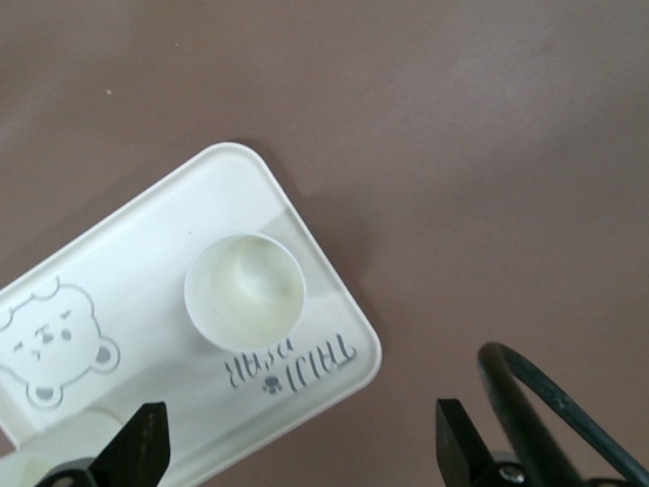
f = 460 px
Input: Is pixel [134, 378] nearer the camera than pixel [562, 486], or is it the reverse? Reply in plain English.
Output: When pixel [134, 378] and pixel [562, 486] are compared by distance to the camera, the closer is pixel [562, 486].
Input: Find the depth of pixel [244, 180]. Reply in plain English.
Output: The camera is separated from pixel [244, 180] by 35.1 centimeters.
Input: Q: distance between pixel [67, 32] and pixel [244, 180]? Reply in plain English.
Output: Measured in 3D, the distance from pixel [67, 32] to pixel [244, 180] is 17.7 centimeters.
